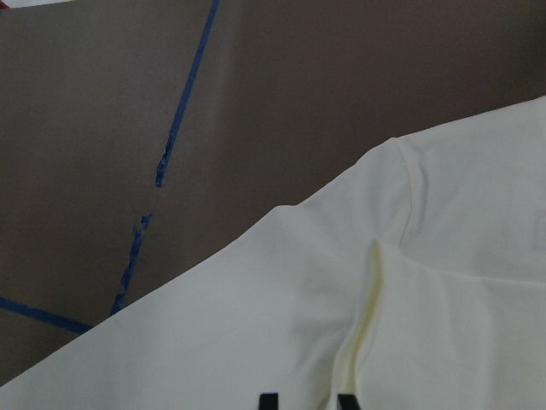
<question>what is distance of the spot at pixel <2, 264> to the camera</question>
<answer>41.6cm</answer>
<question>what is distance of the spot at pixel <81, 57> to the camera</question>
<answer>49.3cm</answer>
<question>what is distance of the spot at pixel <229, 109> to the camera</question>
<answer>38.5cm</answer>
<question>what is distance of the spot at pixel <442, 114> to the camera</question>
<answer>31.3cm</answer>
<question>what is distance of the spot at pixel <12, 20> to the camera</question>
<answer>58.2cm</answer>
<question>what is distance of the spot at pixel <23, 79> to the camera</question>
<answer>51.9cm</answer>
